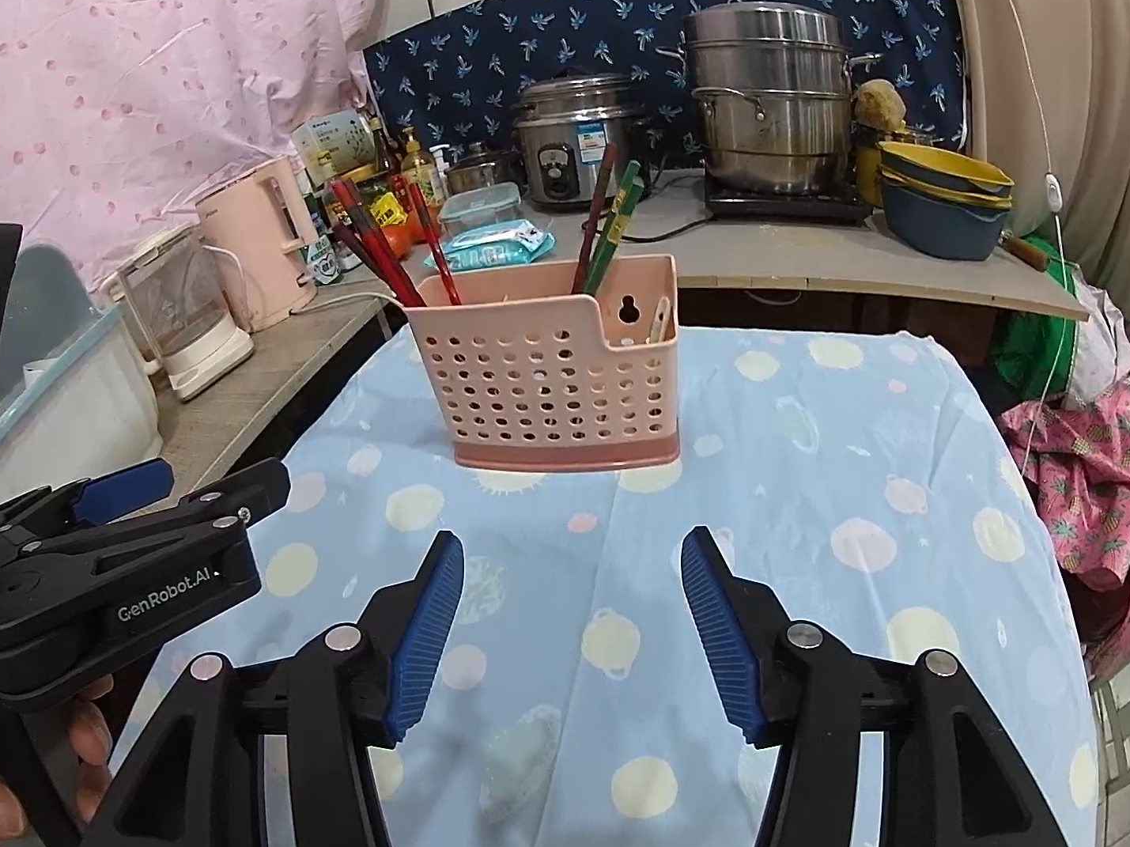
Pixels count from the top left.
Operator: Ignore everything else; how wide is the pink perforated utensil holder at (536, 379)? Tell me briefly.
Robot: 7 inches, roughly.
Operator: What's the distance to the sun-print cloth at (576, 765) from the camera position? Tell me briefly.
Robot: It's about 8 inches away.
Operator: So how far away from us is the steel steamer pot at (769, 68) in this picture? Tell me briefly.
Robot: Approximately 21 inches.
